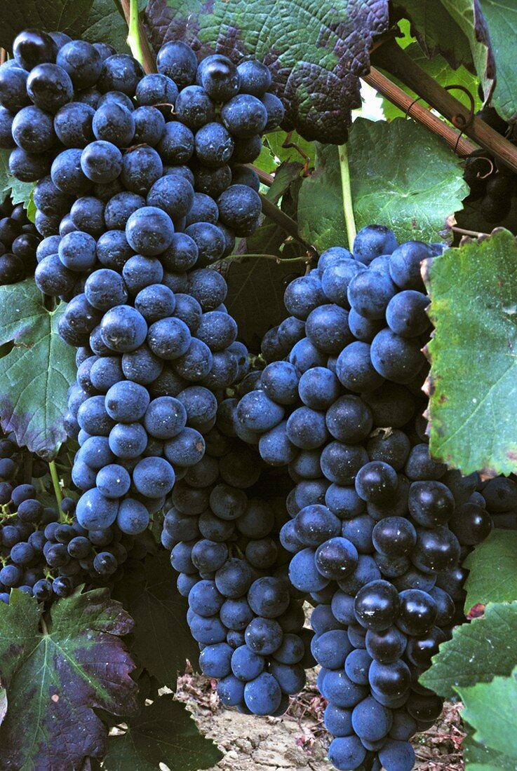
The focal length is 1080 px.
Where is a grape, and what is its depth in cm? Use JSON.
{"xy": [409, 264], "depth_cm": 31.1}
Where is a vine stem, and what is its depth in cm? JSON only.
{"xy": [347, 195], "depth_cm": 39.3}
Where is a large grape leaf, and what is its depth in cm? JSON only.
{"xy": [383, 184], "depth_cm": 40.0}
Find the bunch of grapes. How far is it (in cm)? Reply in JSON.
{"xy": [238, 577], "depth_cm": 36.9}
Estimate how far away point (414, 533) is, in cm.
32.5
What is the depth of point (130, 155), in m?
0.333
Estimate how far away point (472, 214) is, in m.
0.421
